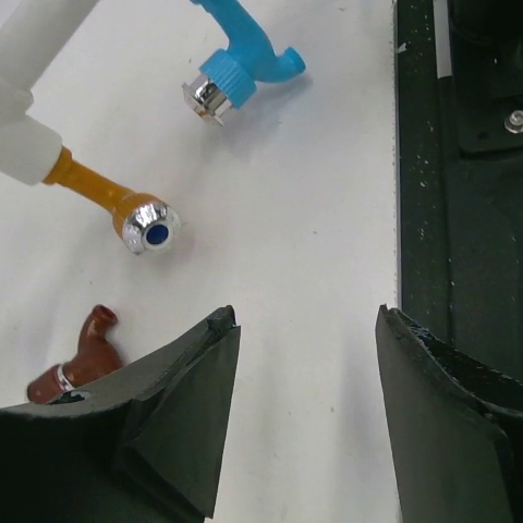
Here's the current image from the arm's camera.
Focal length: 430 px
If you pan a magnifier downward starting at the photo's top edge, which of the pipe at (39, 26) or the brown faucet at (97, 359) does it pass over first?
1) the pipe 2) the brown faucet
-> 1)
Ranking the objects by how close they appear to the image's bottom edge, closest first, does the brown faucet at (97, 359) rank above the blue faucet at (226, 84)?
1) no 2) yes
-> 2)
If the blue faucet at (226, 84) tows the brown faucet at (97, 359) behind it, which way is the pair heading in the image, right or left?
1) right 2) left
-> 1)
In a horizontally mirrored copy of this shot, the blue faucet at (226, 84) sits on which side of the pipe at (39, 26), right or left?
1) right 2) left
-> 2)
To make the brown faucet at (97, 359) as far from the camera as the pipe at (39, 26), which way would the brown faucet at (97, 359) need to move, away from the camera or toward the camera?
1) away from the camera 2) toward the camera
-> 2)
Does the brown faucet at (97, 359) fall inside the left half of the frame?
1) yes 2) no
-> 1)
